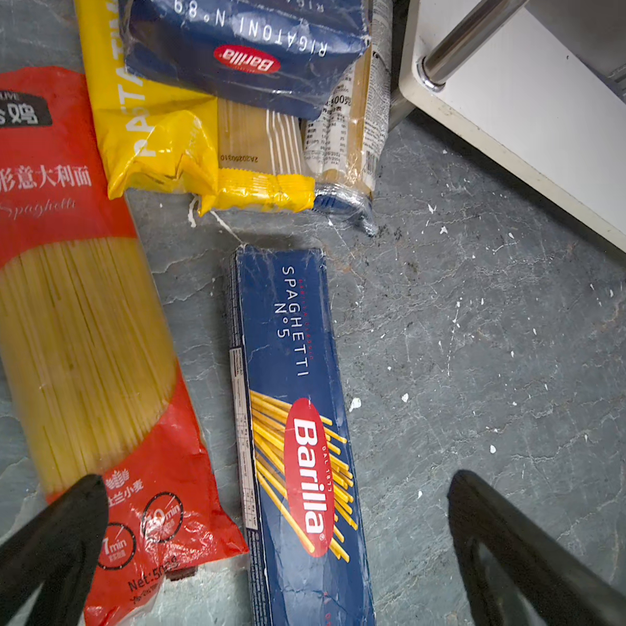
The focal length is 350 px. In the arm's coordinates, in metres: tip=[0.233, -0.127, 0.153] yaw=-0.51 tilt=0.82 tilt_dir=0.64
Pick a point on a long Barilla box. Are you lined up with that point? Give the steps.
Long Barilla box: pixel (309, 575)
Going straight down, the gripper lands at: (191, 447)
Offset right in the image ≈ 0.068 m
Offset up in the image ≈ -0.065 m
Image right, in the arm's axes = (cos(yaw), sin(yaw)) = (cos(-0.51), sin(-0.51)) = (0.873, -0.488)
Image up, in the arm's axes = (-sin(yaw), cos(yaw)) = (0.488, 0.873)
Move = offset right × image right + offset up × image up = 0.068 × (0.873, -0.488) + (-0.065) × (0.488, 0.873) = (0.028, -0.090) m
Goal = tip + move = (0.233, -0.127) + (0.028, -0.090) = (0.261, -0.217) m
Length of the move = √(0.028² + (-0.090)²) = 0.094 m
Lined up (within 0.02 m)? 0.094 ≥ 0.02, so no
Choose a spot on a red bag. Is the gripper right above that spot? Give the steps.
Red bag: pixel (10, 122)
Going straight down, the gripper lands at: (191, 447)
Offset right in the image ≈ -0.109 m
Offset up in the image ≈ 0.158 m
Image right, in the arm's axes = (cos(yaw), sin(yaw)) = (cos(-0.51), sin(-0.51)) = (0.873, -0.488)
Image up, in the arm's axes = (-sin(yaw), cos(yaw)) = (0.488, 0.873)
Move = offset right × image right + offset up × image up = -0.109 × (0.873, -0.488) + 0.158 × (0.488, 0.873) = (-0.018, 0.191) m
Goal = tip + move = (0.233, -0.127) + (-0.018, 0.191) = (0.215, 0.064) m
Length of the move = √((-0.018)² + 0.191²) = 0.192 m
Lined up (within 0.02 m)? 0.192 ≥ 0.02, so no
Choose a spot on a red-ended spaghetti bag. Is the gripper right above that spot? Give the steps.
Red-ended spaghetti bag: pixel (100, 396)
Going straight down, the gripper lands at: (191, 447)
Offset right in the image ≈ -0.050 m
Offset up in the image ≈ 0.026 m
Image right, in the arm's axes = (cos(yaw), sin(yaw)) = (cos(-0.51), sin(-0.51)) = (0.873, -0.488)
Image up, in the arm's axes = (-sin(yaw), cos(yaw)) = (0.488, 0.873)
Move = offset right × image right + offset up × image up = -0.050 × (0.873, -0.488) + 0.026 × (0.488, 0.873) = (-0.031, 0.047) m
Goal = tip + move = (0.233, -0.127) + (-0.031, 0.047) = (0.202, -0.080) m
Length of the move = √((-0.031)² + 0.047²) = 0.056 m
Lined up (within 0.02 m)? 0.056 ≥ 0.02, so no
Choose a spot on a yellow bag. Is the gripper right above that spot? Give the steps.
Yellow bag: pixel (156, 122)
Going straight down, the gripper lands at: (191, 447)
Offset right in the image ≈ -0.037 m
Offset up in the image ≈ 0.170 m
Image right, in the arm's axes = (cos(yaw), sin(yaw)) = (cos(-0.51), sin(-0.51)) = (0.873, -0.488)
Image up, in the arm's axes = (-sin(yaw), cos(yaw)) = (0.488, 0.873)
Move = offset right × image right + offset up × image up = -0.037 × (0.873, -0.488) + 0.170 × (0.488, 0.873) = (0.051, 0.166) m
Goal = tip + move = (0.233, -0.127) + (0.051, 0.166) = (0.284, 0.039) m
Length of the move = √(0.051² + 0.166²) = 0.174 m
Lined up (within 0.02 m)? 0.174 ≥ 0.02, so no
